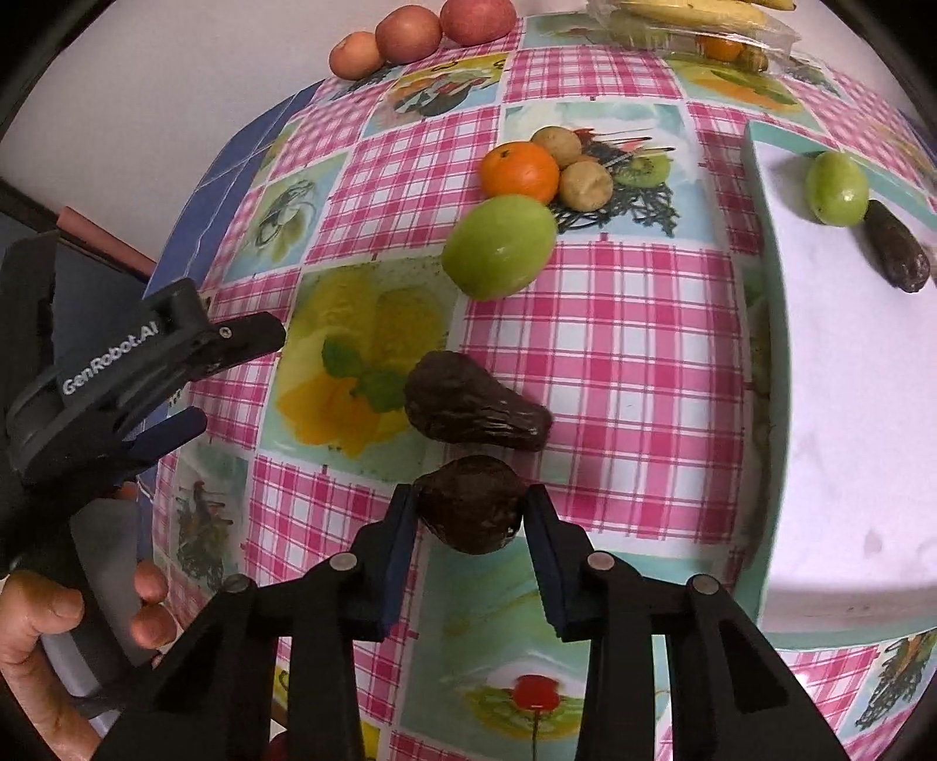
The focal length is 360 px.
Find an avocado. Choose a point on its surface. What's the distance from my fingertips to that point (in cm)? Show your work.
Where the fingertips would meet: at (469, 500), depth ≈ 12.9 cm
Avocado: at (469, 513), depth ≈ 10.7 cm
Forward = object depth - fingertip depth = 10.7 - 12.9 = -2.2 cm
Right of the fingertips ≈ 0.0 cm
Down from the fingertips ≈ -0.2 cm
Distance = √(forward² + right² + down²) = √((-2.2)² + 0.0² + (-0.2)²) = 2.2 cm
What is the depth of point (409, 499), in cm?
10.3
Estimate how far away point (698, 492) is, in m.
0.110
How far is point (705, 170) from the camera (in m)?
0.129
